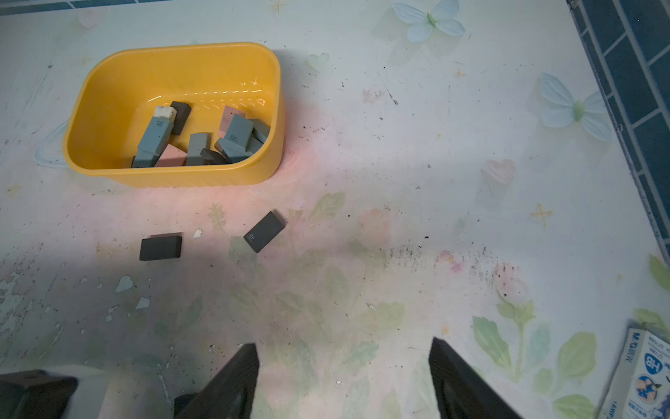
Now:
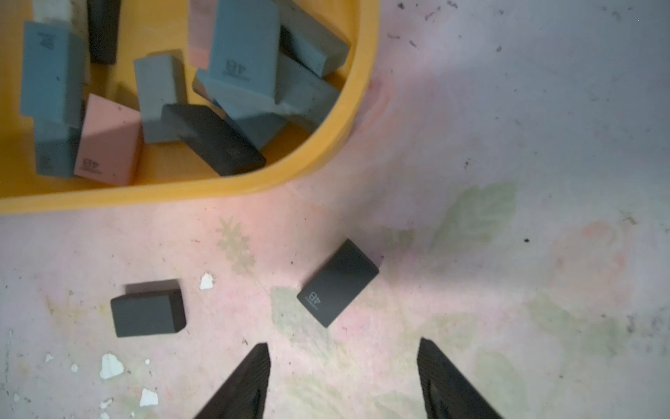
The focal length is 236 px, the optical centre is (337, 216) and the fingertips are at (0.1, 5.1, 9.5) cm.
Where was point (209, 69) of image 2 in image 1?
[223, 138]
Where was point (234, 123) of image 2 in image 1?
[229, 158]
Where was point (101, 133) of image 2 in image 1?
[168, 159]
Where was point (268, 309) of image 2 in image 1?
[227, 247]
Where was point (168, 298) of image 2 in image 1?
[176, 238]
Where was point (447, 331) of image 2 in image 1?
[314, 257]
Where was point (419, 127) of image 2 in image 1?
[308, 169]
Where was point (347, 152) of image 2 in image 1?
[276, 176]
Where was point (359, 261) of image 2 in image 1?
[275, 219]
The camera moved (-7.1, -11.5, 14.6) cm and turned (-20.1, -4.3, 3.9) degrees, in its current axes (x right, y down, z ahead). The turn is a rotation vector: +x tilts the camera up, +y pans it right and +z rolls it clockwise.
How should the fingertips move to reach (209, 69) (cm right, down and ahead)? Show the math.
In image 1: (223, 138)
Lens distortion: small, but non-square pixels can throw off triangulation
Depth: about 8.8 cm
Right of the camera: about -4.8 cm
Down from the camera: about -5.2 cm
From the fingertips = (right, down, depth) - fingertips = (-4.8, -5.2, 8.8) - (0.1, 5.1, 9.5) = (-4.9, -10.3, -0.7) cm
Between the fingers? no
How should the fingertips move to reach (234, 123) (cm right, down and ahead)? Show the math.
In image 1: (229, 158)
Lens distortion: small, but non-square pixels can throw off triangulation
Depth: about 12.1 cm
Right of the camera: about -5.3 cm
Down from the camera: about -4.5 cm
From the fingertips = (right, down, depth) - fingertips = (-5.3, -4.5, 12.1) - (0.1, 5.1, 9.5) = (-5.4, -9.6, 2.6) cm
Between the fingers? no
